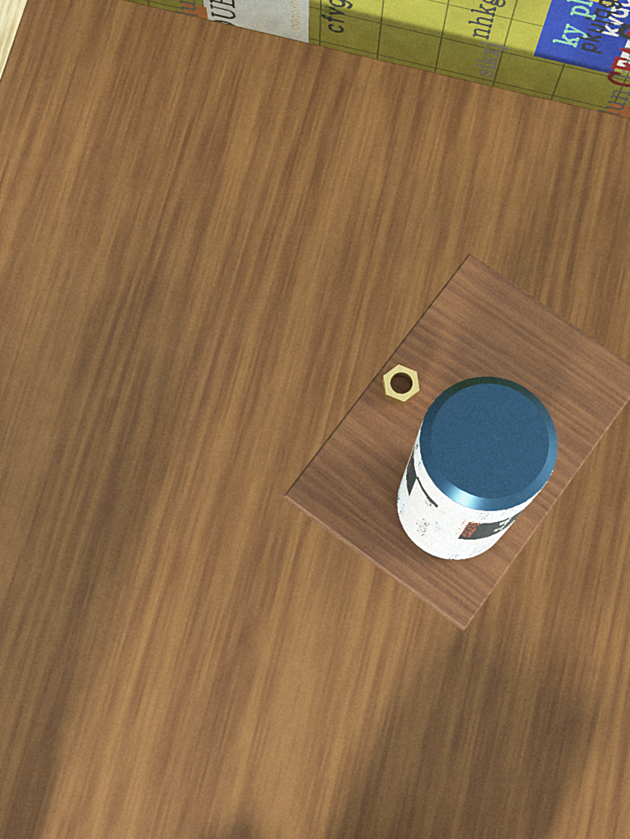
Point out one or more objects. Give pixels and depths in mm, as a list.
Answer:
- nut (405, 374): 668 mm

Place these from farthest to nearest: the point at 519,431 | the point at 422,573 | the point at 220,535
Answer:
the point at 220,535 > the point at 422,573 > the point at 519,431

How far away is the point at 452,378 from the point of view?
67.4 cm

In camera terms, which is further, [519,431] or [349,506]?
[349,506]

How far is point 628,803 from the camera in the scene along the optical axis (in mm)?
873

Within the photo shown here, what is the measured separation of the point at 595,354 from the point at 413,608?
0.282m

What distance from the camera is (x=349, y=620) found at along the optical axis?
2.950ft

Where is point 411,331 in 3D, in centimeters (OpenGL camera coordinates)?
(4.7, 4.3, -67.9)

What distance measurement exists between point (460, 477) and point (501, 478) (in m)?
0.015

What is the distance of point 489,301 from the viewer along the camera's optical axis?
684 millimetres

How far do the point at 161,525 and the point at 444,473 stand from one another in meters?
0.419

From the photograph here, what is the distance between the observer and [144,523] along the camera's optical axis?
0.913 meters

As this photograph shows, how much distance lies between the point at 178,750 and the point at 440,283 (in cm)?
35.7

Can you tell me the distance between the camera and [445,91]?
3.252ft

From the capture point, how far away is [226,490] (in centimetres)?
91.9

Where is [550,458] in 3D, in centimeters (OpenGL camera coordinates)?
(8.9, -1.5, -52.8)

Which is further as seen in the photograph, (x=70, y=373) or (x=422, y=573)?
(x=70, y=373)

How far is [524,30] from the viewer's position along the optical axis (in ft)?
3.259
